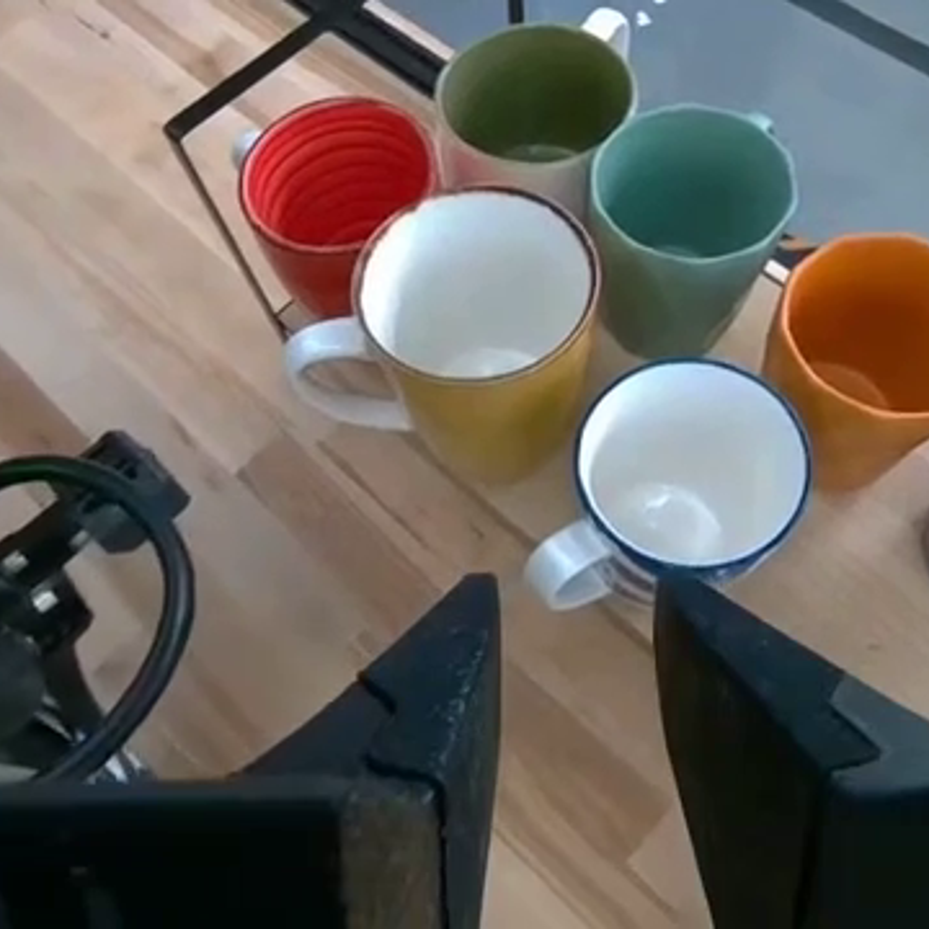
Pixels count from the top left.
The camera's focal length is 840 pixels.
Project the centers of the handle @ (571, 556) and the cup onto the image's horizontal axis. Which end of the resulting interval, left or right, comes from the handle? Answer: left
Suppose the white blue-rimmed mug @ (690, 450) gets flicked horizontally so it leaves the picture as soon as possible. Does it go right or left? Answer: right
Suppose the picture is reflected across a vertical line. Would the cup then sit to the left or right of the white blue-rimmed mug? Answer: left
